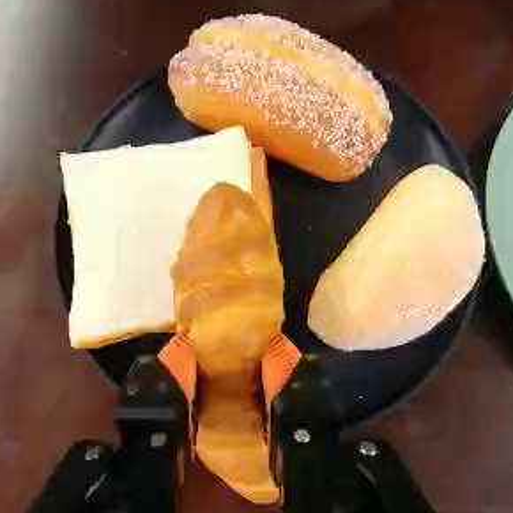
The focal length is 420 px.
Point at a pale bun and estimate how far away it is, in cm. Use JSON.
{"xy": [402, 262], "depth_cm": 20.6}
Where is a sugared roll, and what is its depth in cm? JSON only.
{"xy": [283, 92], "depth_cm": 22.7}
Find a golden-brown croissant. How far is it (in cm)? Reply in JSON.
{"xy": [227, 273], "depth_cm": 17.1}
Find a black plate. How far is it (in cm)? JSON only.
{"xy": [368, 388], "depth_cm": 23.4}
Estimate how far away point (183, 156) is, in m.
0.243
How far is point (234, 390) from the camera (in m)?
0.167
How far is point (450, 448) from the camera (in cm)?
23.4
